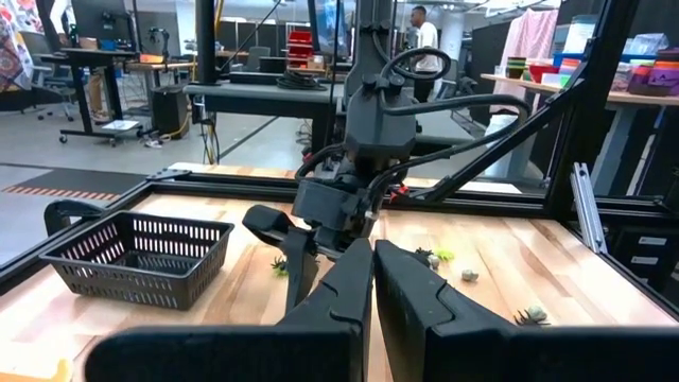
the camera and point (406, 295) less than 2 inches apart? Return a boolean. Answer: False
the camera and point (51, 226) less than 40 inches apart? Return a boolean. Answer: True
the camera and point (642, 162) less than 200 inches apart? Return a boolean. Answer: True
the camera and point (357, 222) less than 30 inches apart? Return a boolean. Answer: True
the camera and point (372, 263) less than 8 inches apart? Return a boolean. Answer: True
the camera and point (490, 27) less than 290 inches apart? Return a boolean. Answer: True
